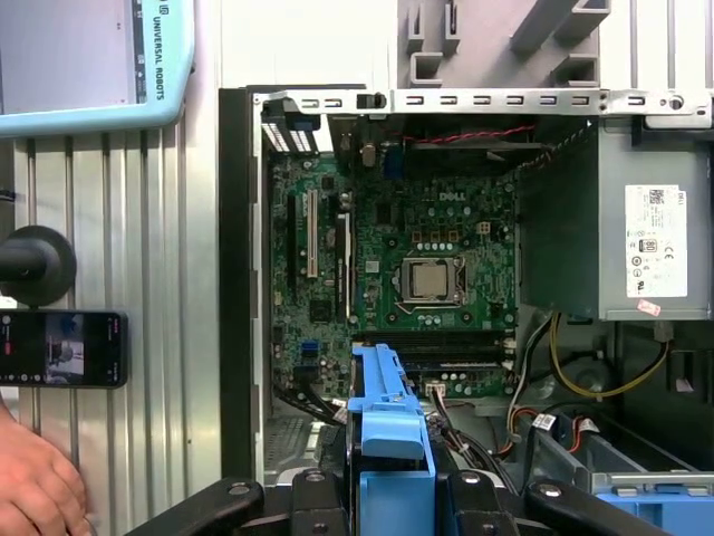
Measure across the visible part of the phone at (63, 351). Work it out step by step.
True span ≈ 7.8 cm
Edges: (63, 387), (64, 311)
Span in pixels = √((64 − 63)² + (387 − 311)²) = 76 px
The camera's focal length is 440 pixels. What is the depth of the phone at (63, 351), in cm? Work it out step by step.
Distance = focal length × true span ÷ span in pixels = 440 × 7.8 ÷ 76 = 45.2 cm
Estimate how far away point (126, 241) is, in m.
0.458
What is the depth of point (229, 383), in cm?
28.6
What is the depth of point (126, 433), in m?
0.459
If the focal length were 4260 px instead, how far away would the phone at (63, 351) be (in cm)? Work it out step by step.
Distance = focal length × true span ÷ span in pixels = 4260 × 7.8 ÷ 76 = 437.2 cm
